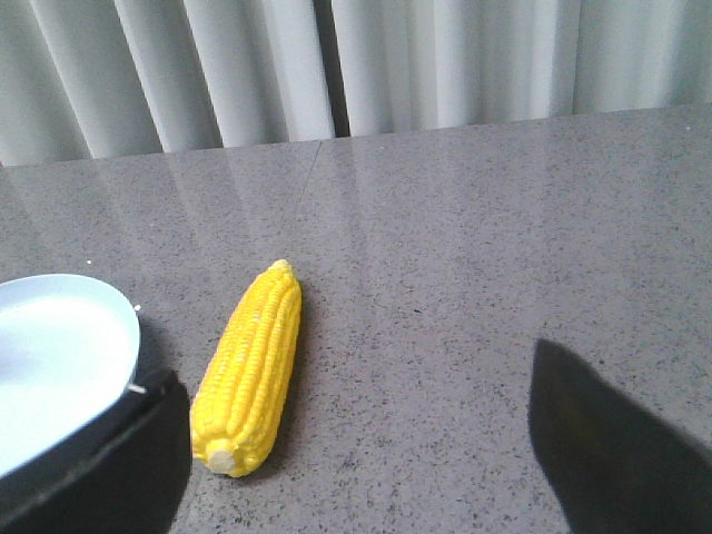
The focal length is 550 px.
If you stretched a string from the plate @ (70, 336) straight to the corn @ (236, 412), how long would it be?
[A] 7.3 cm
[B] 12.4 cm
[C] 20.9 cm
[C]
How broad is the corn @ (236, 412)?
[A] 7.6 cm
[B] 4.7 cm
[B]
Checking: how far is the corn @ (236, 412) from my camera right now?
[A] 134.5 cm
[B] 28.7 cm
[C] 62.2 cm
[B]
